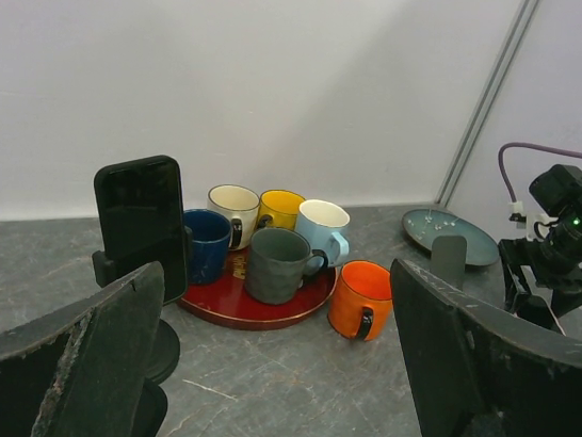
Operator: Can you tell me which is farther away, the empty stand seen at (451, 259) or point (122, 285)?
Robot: The empty stand seen at (451, 259).
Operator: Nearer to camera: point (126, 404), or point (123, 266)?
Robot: Point (126, 404).
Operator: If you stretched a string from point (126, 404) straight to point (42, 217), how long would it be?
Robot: 28.1 inches.
